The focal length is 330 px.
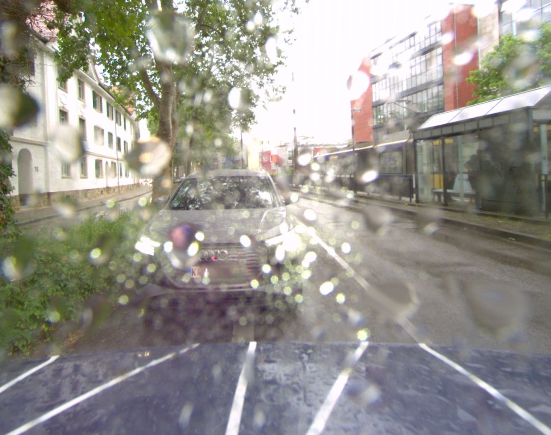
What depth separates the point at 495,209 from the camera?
9.07 m

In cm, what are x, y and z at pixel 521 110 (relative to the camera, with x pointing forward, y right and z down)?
(832, 602, -267)

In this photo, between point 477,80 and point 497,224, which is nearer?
point 497,224

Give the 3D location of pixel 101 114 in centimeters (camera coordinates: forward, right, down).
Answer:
(2837, -1612, -945)

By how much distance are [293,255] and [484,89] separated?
31.0 m

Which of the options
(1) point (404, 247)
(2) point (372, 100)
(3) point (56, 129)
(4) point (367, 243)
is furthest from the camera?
(2) point (372, 100)

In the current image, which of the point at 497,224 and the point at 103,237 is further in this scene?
the point at 497,224

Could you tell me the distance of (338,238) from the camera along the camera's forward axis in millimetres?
8283

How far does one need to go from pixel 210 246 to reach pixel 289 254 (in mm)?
818

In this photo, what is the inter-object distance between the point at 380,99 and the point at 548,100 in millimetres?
39071

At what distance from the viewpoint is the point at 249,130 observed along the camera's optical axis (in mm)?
19816

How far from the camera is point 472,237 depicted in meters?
8.21

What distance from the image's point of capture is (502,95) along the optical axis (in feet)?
93.9

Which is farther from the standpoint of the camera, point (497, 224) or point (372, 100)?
point (372, 100)

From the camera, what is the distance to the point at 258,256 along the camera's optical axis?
322 centimetres

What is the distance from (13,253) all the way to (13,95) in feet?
5.72

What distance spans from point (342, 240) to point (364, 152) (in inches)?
564

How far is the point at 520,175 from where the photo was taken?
8.22 meters

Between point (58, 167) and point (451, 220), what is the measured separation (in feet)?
71.0

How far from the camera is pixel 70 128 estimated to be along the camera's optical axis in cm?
2154

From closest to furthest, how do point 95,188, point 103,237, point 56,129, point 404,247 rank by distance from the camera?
point 103,237 → point 404,247 → point 56,129 → point 95,188

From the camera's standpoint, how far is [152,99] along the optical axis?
38.9 feet

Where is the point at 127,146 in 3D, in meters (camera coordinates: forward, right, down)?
(40.17, -19.09, -9.04)
